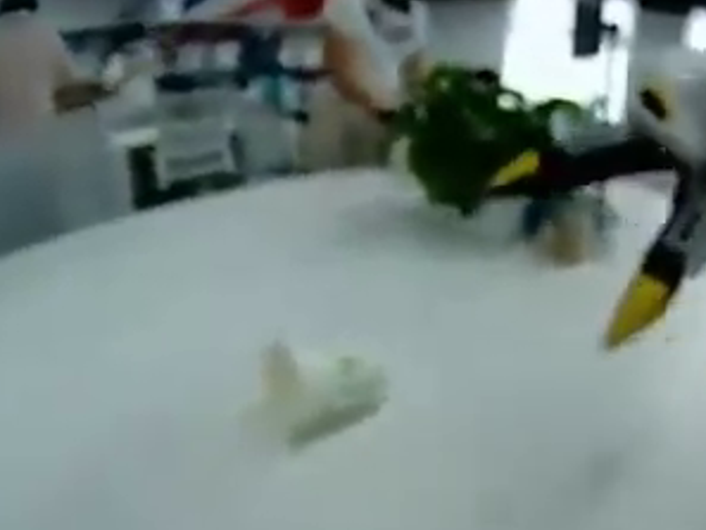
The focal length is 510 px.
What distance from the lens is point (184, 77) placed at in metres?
4.793

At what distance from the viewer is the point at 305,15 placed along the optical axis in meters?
5.661

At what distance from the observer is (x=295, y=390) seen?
362 millimetres

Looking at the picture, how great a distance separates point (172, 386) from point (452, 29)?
6.388m

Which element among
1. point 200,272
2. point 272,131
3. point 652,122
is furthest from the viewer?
point 272,131

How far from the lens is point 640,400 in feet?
1.456

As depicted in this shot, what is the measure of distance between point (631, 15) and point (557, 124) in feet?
16.878

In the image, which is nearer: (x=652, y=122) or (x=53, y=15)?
(x=652, y=122)

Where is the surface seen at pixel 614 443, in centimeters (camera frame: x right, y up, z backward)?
(23.1, -14.6, -38.1)

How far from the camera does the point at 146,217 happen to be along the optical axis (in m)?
1.047

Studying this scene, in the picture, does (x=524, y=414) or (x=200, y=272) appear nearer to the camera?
(x=524, y=414)

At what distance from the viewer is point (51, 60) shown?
1.929m

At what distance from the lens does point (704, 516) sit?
0.292 m

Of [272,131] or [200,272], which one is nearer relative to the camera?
[200,272]

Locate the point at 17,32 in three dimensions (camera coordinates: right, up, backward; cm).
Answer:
(-150.0, 118.1, -177.8)

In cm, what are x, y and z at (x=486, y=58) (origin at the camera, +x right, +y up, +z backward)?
(153.3, 257.8, -565.3)

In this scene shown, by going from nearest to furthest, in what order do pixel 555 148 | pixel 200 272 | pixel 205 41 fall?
1. pixel 555 148
2. pixel 200 272
3. pixel 205 41

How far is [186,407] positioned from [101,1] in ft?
16.842

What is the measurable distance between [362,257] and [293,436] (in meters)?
0.426

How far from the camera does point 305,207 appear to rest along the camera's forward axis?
1069mm

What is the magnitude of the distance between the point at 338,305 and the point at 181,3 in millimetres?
5244

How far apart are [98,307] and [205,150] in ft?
7.748

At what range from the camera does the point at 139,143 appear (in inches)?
104.08
